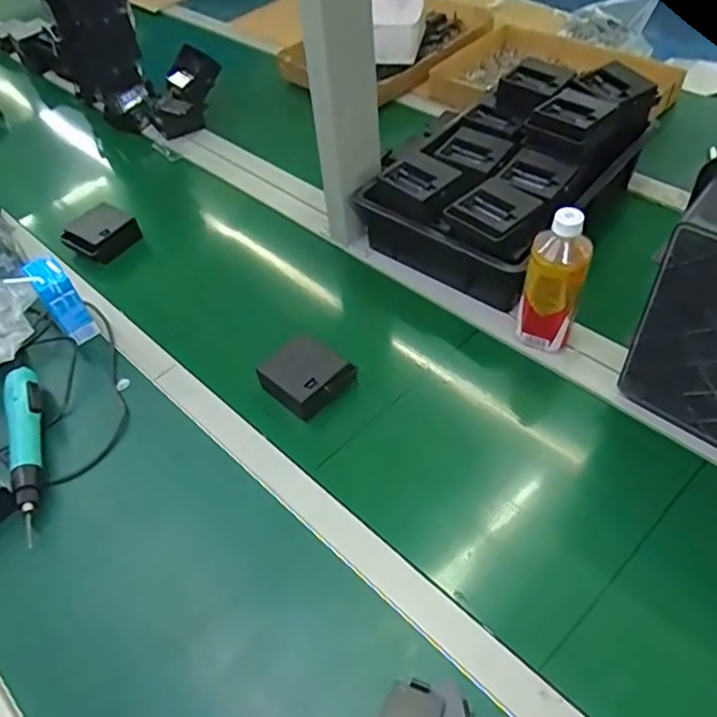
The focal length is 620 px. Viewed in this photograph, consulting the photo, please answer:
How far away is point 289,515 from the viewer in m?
0.654

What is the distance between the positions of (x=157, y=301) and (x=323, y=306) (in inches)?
11.74

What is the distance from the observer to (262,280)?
1.098 m

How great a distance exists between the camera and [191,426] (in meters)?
0.716

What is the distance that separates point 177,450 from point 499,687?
409 millimetres

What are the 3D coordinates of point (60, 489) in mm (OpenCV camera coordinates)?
(-341, 151, 710)

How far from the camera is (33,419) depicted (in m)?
0.744

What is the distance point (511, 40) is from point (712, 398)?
100.7 cm

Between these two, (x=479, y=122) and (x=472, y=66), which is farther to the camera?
(x=472, y=66)

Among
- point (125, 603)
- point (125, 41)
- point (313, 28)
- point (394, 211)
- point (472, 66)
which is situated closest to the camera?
point (125, 603)

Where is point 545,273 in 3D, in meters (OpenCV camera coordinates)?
(0.210, -0.096, 0.695)

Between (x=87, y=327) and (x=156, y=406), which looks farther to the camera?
(x=87, y=327)

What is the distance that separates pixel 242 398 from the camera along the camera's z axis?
114.4cm

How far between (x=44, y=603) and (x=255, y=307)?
0.623 m

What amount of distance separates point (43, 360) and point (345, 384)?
0.416 m

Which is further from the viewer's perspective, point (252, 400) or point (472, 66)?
point (472, 66)

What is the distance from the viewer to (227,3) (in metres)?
1.715

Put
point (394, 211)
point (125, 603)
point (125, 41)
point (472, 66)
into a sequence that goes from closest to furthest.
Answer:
point (125, 603), point (394, 211), point (125, 41), point (472, 66)

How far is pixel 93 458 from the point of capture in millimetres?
731

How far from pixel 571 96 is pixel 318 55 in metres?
0.377

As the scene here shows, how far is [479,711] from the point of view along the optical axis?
0.521 meters

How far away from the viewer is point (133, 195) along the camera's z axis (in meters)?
1.407

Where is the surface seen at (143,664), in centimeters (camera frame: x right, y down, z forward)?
(-19.6, 27.9, 56.5)
